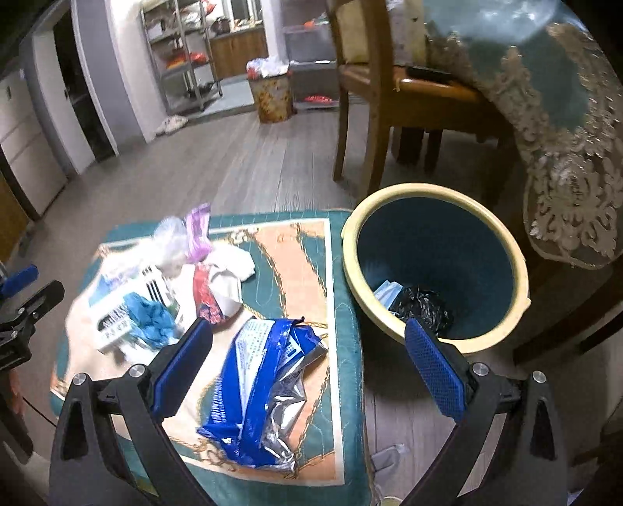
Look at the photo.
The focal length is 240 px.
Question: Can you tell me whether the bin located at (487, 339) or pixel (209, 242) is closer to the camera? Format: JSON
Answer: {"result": "bin located at (487, 339)"}

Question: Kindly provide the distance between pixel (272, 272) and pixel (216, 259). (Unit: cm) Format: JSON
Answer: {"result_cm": 7.9}

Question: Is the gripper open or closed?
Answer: It's open.

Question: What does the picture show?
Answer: A gripper with blue pads faces a small cloth-covered surface holding crumpled wrappers and other trash, beside a round bin with a cream rim, with a chair and shelves in the room beyond.

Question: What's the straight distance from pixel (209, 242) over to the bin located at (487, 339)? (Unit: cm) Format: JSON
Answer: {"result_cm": 37.4}

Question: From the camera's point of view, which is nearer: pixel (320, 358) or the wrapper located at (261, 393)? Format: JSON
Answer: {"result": "wrapper located at (261, 393)"}

